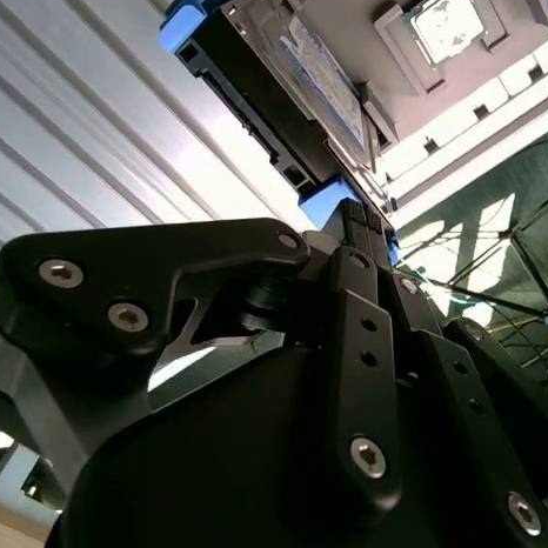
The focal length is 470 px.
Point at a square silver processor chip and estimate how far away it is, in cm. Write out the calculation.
Pixel: (445, 21)
Edge pixels: (417, 38), (475, 9)
Size in pixels = √((475 − 417)² + (38 − 9)²) = 65 px
Physical size ≈ 3.5 cm
Depth = focal length × physical size / size in pixels = 470 × 3.5 / 65 = 25.3 cm
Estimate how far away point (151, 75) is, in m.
0.305
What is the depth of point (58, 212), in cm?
36.2
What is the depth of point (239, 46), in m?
0.150
